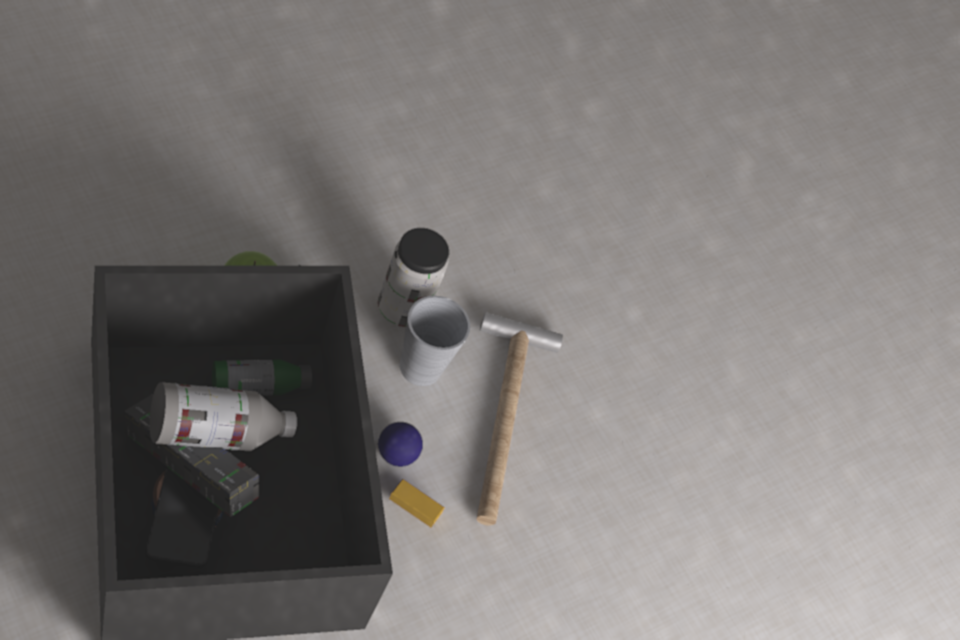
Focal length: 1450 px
which is deeper the block at pixel (416, 503) or point (949, 212)
[A] the block at pixel (416, 503)
[B] point (949, 212)
[B] point (949, 212)
Tell me how far into the scene the hammer at pixel (508, 402) sits, measured from the camera.
[A] 0.45 metres
[B] 0.92 metres
[C] 0.22 metres
[D] 1.89 metres
[D] 1.89 metres
Could you estimate how far the cup at pixel (435, 330) is from the camera?
[A] 1.17 metres
[B] 1.89 metres
[B] 1.89 metres
What's the depth of the jar at pixel (413, 273) in this frame?
[A] 1.84 metres
[B] 6.98 metres
[C] 0.94 metres
[D] 3.58 metres
[A] 1.84 metres
How far is point (363, 545) from me, looking through this camera?
[A] 1.13 metres
[B] 1.65 metres
[B] 1.65 metres
How far into the scene is point (321, 585), counting from the camera?
[A] 7.42 metres
[B] 4.41 metres
[C] 2.62 metres
[D] 1.56 metres
[D] 1.56 metres
What depth does the camera see point (37, 177) at?
[A] 3.28 metres
[B] 1.92 metres
[B] 1.92 metres
